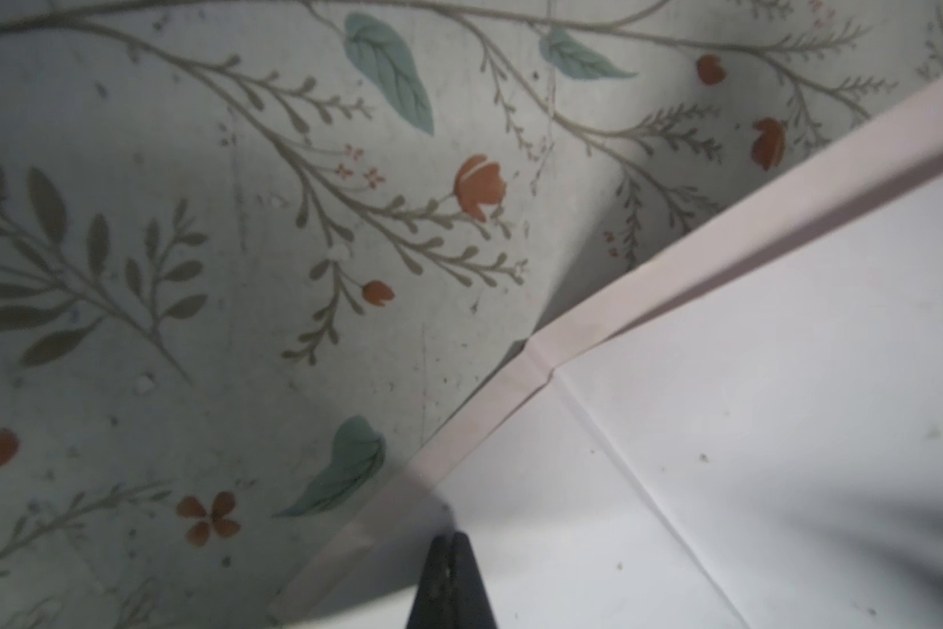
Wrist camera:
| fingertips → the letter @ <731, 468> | 73 mm |
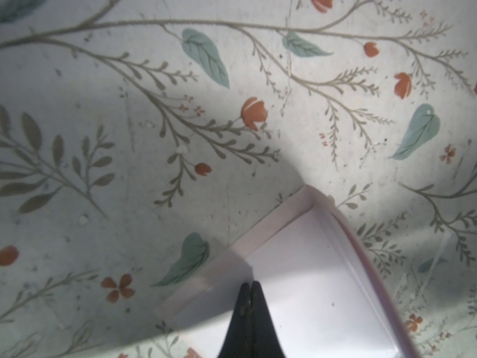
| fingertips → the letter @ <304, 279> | 31 mm |
